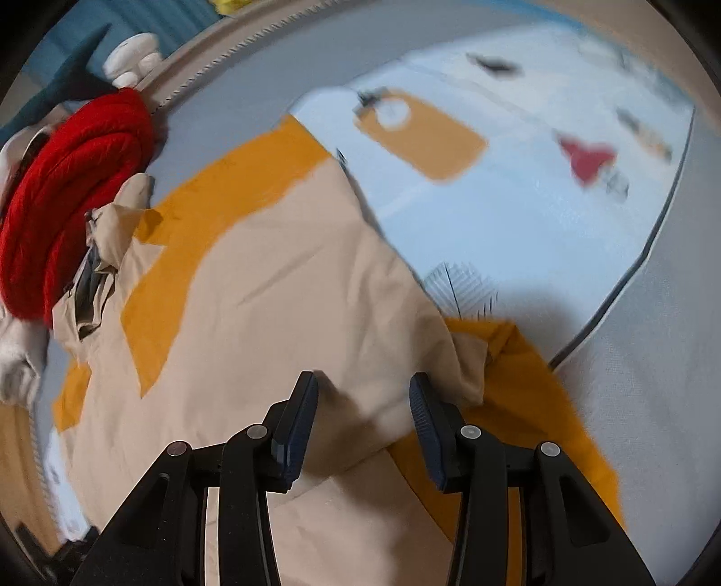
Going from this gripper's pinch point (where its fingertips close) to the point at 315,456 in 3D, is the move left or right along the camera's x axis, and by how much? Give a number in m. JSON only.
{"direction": "left", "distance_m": 0.023}

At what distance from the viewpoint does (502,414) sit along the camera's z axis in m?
0.11

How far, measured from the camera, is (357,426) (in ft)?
0.38

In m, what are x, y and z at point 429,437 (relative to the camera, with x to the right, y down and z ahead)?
(0.021, 0.041, 0.079)

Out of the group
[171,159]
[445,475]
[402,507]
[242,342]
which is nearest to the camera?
[445,475]

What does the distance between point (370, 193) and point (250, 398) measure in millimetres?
145

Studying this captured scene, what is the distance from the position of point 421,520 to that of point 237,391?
11.4 centimetres

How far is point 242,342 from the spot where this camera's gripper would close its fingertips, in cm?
6.5

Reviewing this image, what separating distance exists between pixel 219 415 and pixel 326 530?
0.09 meters

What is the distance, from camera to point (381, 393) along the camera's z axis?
115mm

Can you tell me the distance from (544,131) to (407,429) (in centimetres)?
23.7

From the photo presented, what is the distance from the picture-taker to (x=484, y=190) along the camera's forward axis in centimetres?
15.3

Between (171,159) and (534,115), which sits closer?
(534,115)

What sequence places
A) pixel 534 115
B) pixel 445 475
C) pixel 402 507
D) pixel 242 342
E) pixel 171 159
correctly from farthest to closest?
pixel 171 159
pixel 534 115
pixel 242 342
pixel 402 507
pixel 445 475

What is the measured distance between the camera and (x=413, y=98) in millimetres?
199

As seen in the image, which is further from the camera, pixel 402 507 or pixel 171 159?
pixel 171 159

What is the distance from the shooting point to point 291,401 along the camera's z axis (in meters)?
0.09

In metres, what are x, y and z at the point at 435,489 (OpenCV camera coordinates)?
(0.034, 0.086, 0.106)

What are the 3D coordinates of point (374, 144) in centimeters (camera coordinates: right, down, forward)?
(1.0, -12.5, 18.9)

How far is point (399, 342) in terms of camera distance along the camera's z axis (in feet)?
0.38

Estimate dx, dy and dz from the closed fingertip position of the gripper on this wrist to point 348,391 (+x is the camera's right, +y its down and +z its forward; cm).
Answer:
(-0.7, 0.1, -1.2)

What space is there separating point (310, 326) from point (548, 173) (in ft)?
0.60

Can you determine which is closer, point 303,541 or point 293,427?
point 293,427

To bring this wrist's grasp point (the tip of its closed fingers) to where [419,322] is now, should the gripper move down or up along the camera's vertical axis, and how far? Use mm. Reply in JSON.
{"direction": "up", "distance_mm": 29}

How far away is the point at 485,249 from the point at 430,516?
0.14 metres

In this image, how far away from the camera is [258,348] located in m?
0.13

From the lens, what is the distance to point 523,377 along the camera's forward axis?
110 mm
